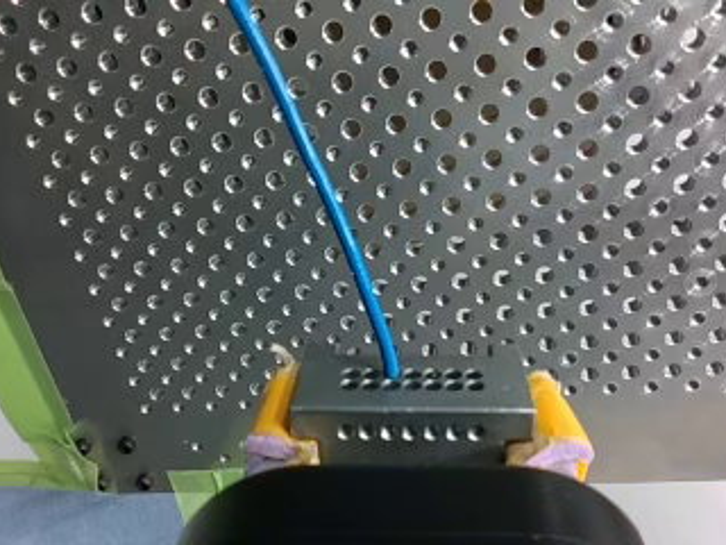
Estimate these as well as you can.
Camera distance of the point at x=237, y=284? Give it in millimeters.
353 millimeters
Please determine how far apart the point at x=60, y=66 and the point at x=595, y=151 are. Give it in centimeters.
23.6 centimeters
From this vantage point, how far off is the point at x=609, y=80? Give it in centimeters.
27.5 centimeters
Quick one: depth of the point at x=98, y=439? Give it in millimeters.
424 millimeters
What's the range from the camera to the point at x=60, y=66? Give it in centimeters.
31.2 centimeters
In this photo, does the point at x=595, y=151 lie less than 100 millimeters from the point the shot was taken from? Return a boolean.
False
